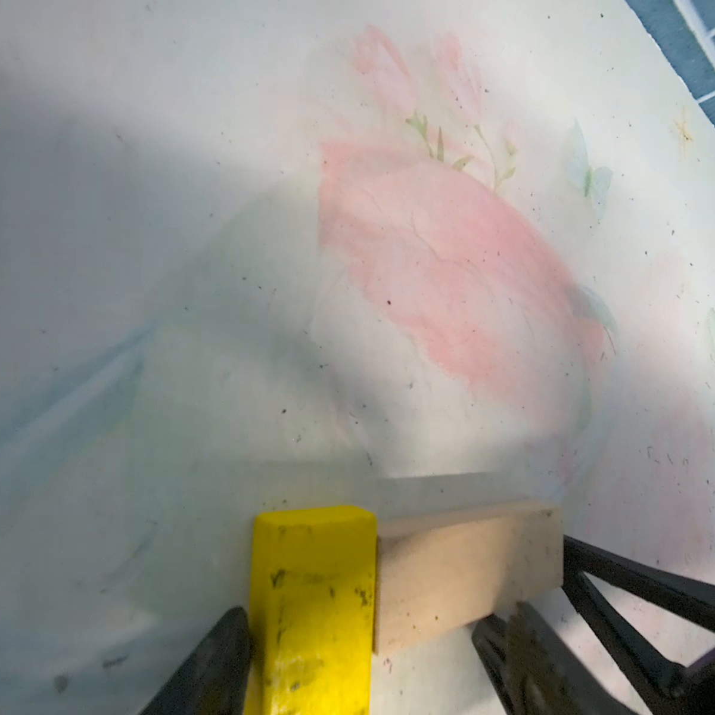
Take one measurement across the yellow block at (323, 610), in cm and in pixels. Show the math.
Actual size ≈ 3.1 cm
Edge pixels: (249, 608), (373, 612)
Size in pixels = √((373 - 249)² + (612 - 608)²) = 124 px
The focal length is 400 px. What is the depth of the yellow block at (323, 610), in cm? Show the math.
Distance = focal length · actual size / size in pixels = 400 · 3.1 / 124 = 10.0 cm
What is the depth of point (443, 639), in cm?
13.5
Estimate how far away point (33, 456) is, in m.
0.077
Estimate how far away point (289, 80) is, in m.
0.109
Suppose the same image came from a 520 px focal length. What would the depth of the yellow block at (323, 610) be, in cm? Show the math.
Distance = focal length · actual size / size in pixels = 520 · 3.1 / 124 = 13.0 cm
